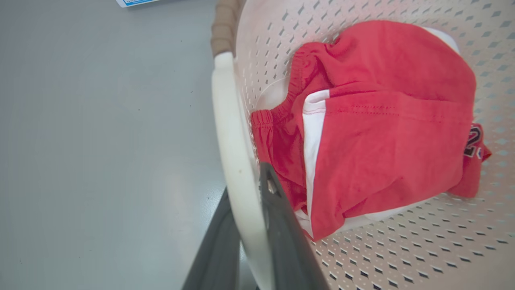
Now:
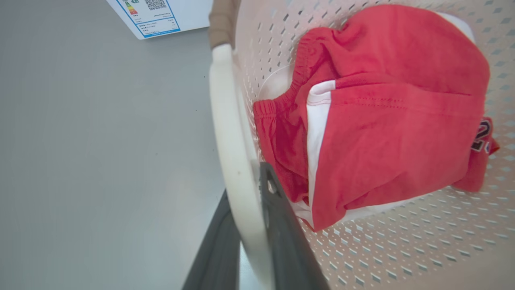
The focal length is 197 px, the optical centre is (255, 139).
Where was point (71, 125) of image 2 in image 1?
[126, 75]
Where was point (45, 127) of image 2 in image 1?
[110, 75]
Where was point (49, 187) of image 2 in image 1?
[108, 109]
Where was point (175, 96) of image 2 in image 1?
[187, 63]
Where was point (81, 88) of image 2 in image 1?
[134, 55]
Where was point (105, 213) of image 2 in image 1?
[141, 125]
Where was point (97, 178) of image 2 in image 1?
[139, 105]
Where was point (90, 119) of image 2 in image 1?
[138, 73]
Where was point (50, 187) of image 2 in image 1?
[108, 109]
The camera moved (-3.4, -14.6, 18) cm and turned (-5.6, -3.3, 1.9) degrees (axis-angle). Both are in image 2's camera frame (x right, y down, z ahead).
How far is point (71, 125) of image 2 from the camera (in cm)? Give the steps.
Same point in image 1: (126, 75)
Lens distortion: too large to triangulate
Estimated depth ≈ 22.0 cm
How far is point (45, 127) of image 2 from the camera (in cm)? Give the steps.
Same point in image 1: (110, 75)
Lens distortion: too large to triangulate
Estimated depth ≈ 21.9 cm
